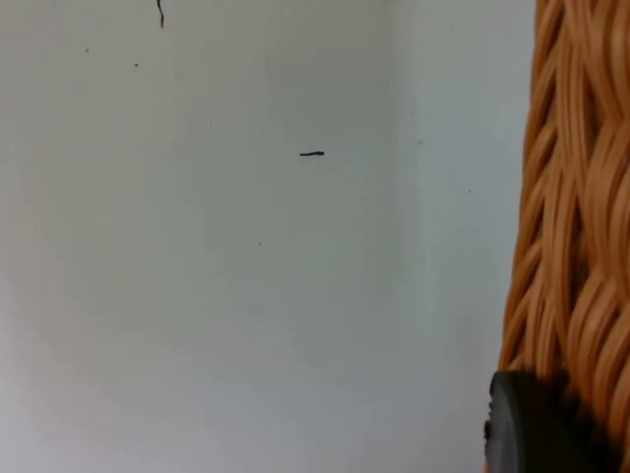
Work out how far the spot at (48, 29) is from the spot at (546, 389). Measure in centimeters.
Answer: Roughly 25.8 cm.
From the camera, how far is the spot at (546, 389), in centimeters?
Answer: It's about 11.1 cm away.
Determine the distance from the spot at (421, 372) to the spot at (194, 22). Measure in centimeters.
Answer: Just about 24.4 cm.
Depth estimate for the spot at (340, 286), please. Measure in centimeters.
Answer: It's 35.1 cm away.
